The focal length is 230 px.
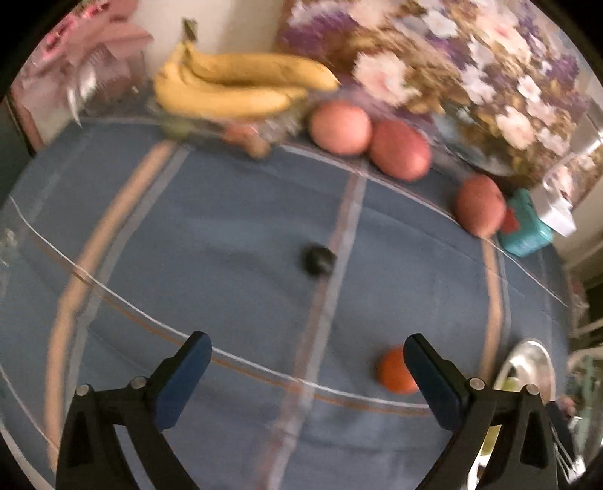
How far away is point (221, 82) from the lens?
18.7 cm

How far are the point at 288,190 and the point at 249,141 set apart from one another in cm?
6.9

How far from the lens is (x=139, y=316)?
15.0 cm

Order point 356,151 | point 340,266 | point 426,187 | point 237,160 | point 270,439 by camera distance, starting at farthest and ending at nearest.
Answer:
point 426,187 > point 356,151 > point 237,160 > point 340,266 > point 270,439

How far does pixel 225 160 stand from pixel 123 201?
0.398 ft

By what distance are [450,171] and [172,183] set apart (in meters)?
0.37

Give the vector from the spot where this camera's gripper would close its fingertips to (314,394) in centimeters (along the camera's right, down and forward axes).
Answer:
(0.7, 6.2, 2.5)

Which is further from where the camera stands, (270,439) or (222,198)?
(222,198)

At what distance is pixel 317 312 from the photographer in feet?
0.59

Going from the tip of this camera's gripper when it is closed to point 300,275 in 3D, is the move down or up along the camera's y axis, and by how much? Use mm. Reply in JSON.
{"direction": "up", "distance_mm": 26}

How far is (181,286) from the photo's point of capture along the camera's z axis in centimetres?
16.6

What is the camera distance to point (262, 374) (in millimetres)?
155

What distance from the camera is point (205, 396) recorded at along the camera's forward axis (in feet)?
0.46

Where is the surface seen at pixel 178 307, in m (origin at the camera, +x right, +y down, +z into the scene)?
(-0.098, 0.033, 0.160)

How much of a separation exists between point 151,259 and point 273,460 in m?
0.19

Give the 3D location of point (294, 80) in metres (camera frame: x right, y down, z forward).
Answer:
(-0.011, -0.183, 0.177)

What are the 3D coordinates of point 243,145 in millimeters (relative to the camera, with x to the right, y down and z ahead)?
(-64, -125, 214)

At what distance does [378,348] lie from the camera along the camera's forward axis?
0.18 meters

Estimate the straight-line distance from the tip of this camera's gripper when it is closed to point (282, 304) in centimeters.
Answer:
5.0

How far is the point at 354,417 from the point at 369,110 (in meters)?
0.34

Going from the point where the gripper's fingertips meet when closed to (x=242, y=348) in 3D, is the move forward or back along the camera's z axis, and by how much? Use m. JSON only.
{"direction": "forward", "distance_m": 0.029}

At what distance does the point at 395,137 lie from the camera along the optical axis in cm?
21.8

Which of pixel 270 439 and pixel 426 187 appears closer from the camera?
pixel 270 439

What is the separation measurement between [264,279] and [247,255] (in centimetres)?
2.5

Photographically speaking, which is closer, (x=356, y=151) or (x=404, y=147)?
(x=404, y=147)

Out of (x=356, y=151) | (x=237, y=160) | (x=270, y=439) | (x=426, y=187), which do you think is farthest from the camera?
(x=426, y=187)

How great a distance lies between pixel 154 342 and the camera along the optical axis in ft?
0.48
